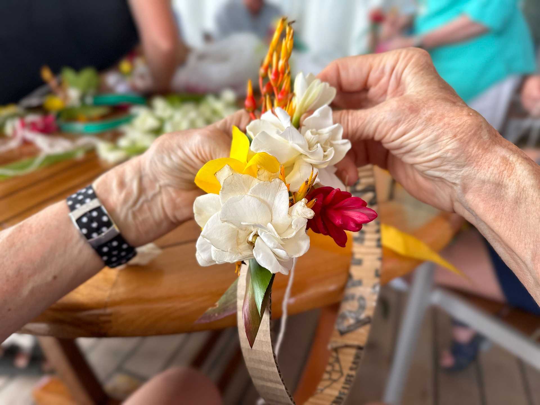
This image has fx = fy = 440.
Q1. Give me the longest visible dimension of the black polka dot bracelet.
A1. 0.072 m.

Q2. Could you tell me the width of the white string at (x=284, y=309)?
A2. 0.003 m.

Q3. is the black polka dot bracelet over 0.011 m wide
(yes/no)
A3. Yes.

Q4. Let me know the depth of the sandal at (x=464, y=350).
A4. 0.827 m.

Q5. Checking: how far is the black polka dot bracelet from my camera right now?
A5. 0.370 m.

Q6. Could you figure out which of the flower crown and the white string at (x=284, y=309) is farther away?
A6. The white string.

